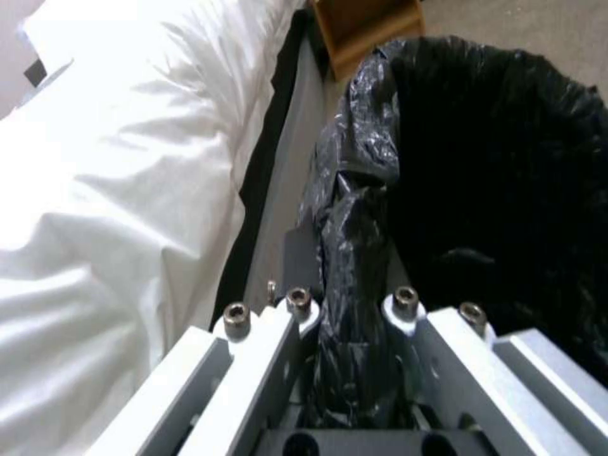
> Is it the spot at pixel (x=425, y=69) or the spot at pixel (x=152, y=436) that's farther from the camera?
The farther one is the spot at pixel (x=425, y=69).
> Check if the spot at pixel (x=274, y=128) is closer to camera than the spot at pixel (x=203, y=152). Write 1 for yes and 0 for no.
0
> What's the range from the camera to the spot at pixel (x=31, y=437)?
Roughly 0.225 metres.
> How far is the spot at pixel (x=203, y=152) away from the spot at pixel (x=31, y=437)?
approx 0.295 metres
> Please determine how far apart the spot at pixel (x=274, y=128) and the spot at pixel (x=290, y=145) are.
Straight line: 0.057 metres.
